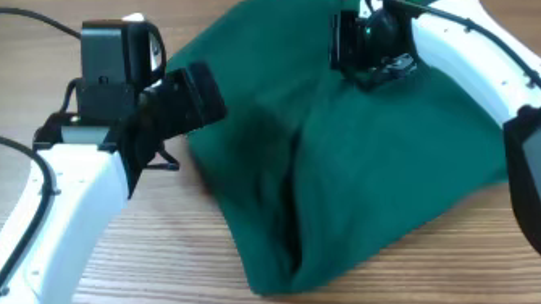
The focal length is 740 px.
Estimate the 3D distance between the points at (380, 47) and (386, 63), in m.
0.054
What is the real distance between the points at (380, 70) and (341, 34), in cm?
6.3
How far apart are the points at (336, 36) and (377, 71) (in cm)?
6.4
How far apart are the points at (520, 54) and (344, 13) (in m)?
0.311
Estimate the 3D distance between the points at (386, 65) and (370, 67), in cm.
2.1
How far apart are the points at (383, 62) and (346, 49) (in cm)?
4.6
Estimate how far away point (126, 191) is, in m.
0.598
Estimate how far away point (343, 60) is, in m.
0.857
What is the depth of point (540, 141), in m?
0.535
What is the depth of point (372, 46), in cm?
83.0
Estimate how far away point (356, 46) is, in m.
0.863
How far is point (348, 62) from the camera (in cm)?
85.8
